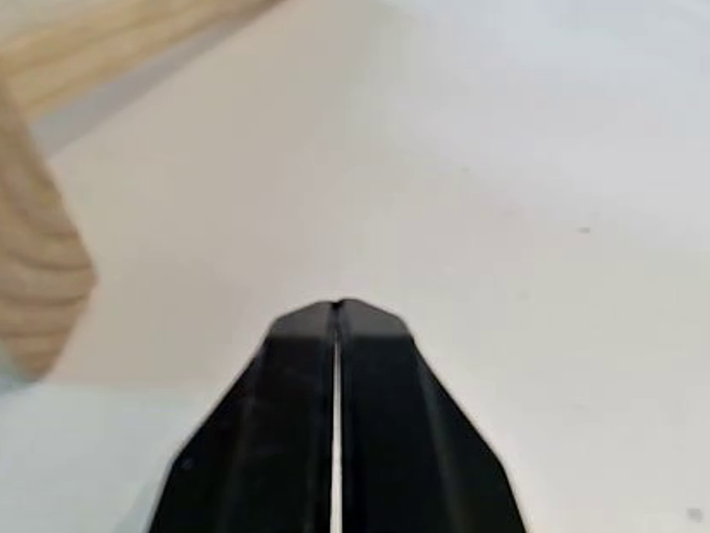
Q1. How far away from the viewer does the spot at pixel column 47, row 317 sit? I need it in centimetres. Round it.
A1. about 10 centimetres

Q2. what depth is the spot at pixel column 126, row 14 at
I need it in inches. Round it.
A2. about 6 inches

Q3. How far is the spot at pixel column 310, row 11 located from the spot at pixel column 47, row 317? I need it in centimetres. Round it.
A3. about 18 centimetres

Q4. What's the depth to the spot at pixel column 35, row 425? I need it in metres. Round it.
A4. about 0.09 metres

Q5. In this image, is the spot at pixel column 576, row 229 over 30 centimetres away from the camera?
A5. nope

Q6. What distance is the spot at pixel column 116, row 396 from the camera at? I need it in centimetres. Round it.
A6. about 10 centimetres

